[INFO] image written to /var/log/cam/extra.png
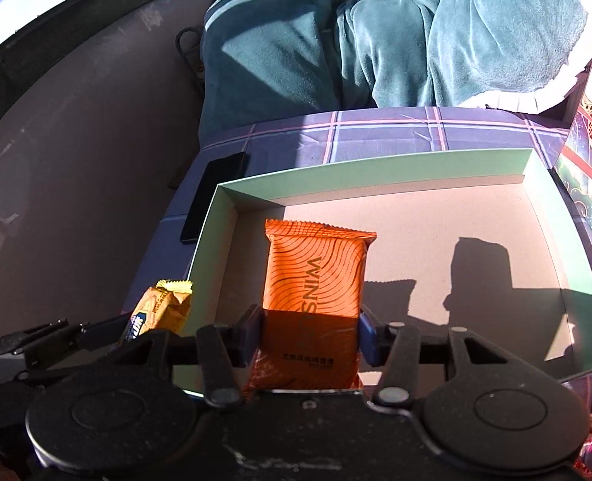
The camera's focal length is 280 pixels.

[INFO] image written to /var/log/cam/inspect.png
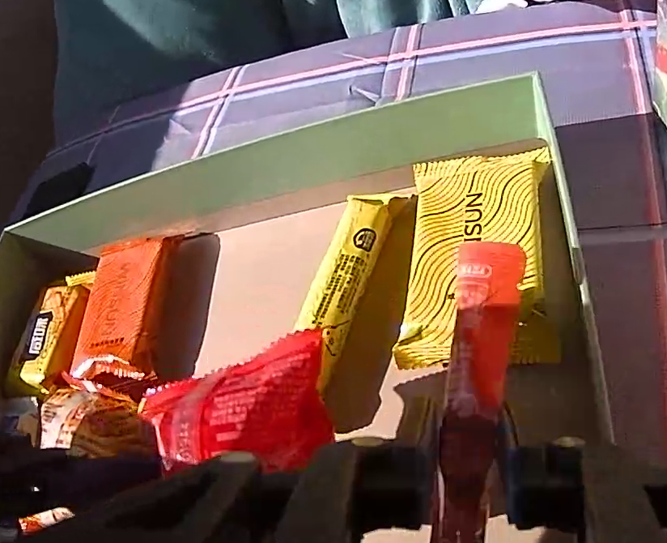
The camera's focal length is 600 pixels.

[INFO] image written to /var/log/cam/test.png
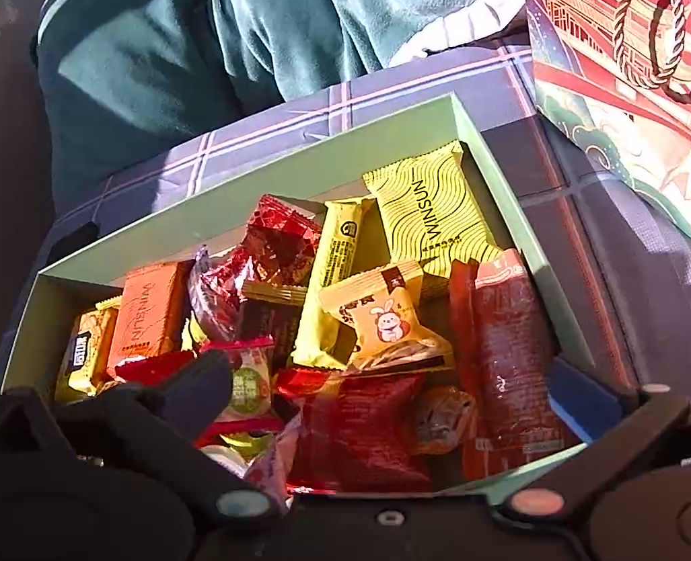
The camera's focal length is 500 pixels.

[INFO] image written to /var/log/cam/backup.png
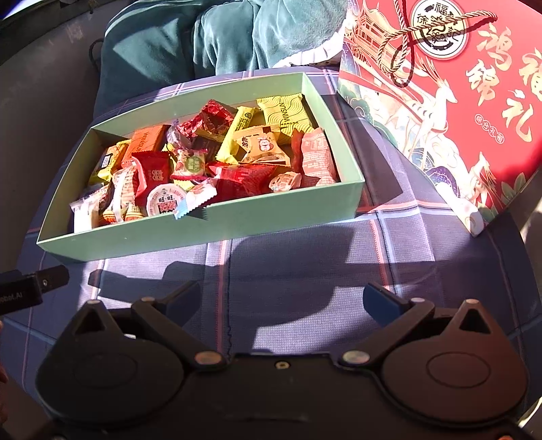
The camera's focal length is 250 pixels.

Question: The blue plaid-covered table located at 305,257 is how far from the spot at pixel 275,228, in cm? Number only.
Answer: 4.1

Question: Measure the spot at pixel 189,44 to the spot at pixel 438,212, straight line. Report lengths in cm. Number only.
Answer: 67.9

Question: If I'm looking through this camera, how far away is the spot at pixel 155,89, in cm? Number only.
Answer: 49.1

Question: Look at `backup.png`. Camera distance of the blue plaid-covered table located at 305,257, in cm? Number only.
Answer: 23.5

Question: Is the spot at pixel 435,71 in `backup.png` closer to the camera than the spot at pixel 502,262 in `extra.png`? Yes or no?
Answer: Yes.

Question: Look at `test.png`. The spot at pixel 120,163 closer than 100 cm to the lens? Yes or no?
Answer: Yes.

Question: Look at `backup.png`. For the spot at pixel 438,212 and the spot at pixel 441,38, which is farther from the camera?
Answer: spot at pixel 438,212

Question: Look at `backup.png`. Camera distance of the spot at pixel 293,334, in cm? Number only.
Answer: 19.8

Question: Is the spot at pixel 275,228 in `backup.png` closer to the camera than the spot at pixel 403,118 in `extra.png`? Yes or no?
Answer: Yes.

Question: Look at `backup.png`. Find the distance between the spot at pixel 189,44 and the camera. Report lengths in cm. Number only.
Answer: 51.5

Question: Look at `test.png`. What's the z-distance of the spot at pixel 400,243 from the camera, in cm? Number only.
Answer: 28.9

